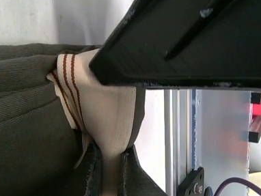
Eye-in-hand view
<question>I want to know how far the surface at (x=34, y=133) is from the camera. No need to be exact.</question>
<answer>0.12 meters</answer>
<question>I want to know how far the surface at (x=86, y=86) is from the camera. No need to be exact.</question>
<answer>0.12 meters</answer>
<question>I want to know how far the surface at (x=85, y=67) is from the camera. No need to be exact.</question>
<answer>0.12 meters</answer>
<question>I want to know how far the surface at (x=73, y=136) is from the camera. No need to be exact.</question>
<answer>0.14 meters</answer>
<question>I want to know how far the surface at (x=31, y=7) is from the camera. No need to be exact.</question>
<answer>0.12 meters</answer>
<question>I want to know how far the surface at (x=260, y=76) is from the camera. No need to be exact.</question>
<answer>0.08 meters</answer>
